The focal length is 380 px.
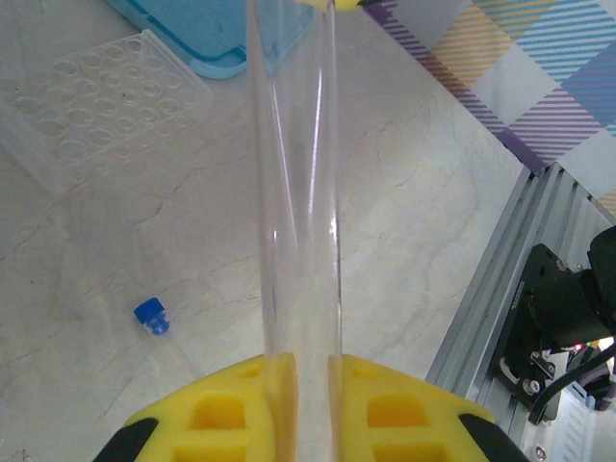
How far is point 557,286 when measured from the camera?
35.6cm

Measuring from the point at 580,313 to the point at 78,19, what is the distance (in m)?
0.501

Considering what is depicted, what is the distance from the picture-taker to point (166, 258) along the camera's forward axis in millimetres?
255

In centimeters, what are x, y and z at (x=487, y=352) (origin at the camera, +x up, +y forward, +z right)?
(-10.9, 34.0, 16.8)

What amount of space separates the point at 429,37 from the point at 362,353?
530 millimetres

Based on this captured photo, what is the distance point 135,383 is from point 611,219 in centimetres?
67.8

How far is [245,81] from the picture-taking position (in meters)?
0.368

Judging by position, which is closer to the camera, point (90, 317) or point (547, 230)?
point (90, 317)

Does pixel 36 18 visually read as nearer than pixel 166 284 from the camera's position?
No

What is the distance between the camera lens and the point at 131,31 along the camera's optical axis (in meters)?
0.335

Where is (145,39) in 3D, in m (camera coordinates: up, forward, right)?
(0.150, 0.292, -0.122)

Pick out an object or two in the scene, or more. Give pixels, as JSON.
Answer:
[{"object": "clear well plate", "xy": [97, 107]}, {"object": "clear tube", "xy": [294, 192]}]

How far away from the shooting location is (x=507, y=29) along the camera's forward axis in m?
0.531

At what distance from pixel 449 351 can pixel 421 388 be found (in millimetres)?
279

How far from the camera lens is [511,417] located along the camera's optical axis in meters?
0.319

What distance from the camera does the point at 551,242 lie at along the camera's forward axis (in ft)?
1.544

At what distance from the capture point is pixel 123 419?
20.4 cm

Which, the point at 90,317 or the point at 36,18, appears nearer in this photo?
the point at 90,317
